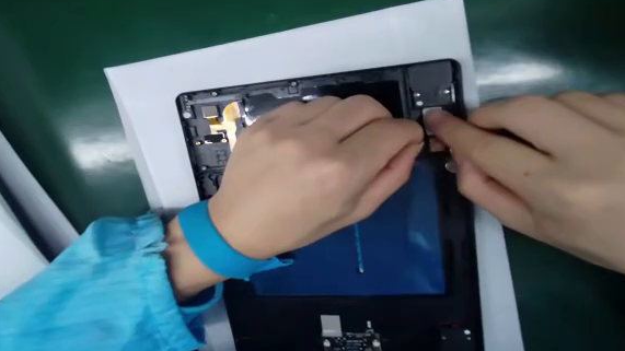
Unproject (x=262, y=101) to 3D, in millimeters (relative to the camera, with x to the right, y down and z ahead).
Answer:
(-30, -58, 201)

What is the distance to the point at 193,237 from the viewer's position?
182mm

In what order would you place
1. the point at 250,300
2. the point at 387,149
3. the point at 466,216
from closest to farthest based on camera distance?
the point at 387,149 < the point at 466,216 < the point at 250,300

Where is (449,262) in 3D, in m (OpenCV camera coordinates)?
(0.080, 0.067, 0.223)

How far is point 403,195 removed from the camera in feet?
0.706

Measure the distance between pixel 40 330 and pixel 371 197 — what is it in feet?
0.614

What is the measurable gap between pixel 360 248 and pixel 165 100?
168mm

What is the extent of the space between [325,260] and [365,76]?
0.490ft

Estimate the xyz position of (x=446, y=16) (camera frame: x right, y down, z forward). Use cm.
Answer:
(6.7, -10.6, 17.7)

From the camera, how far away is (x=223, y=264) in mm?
182

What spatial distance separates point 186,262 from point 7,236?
12.5cm

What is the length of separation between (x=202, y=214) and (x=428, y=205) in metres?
0.129

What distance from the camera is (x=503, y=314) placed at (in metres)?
0.229

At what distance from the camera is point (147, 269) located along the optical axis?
0.180 meters

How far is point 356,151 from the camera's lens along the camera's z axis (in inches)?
5.75

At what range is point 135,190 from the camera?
0.771 ft

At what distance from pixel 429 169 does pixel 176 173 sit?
152 millimetres

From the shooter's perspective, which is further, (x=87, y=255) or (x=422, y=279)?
(x=422, y=279)

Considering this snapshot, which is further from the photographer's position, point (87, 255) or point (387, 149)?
point (87, 255)

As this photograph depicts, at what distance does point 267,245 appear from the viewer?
0.171 metres

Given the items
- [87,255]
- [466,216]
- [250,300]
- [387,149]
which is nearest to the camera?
[387,149]

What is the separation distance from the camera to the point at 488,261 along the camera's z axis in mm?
218
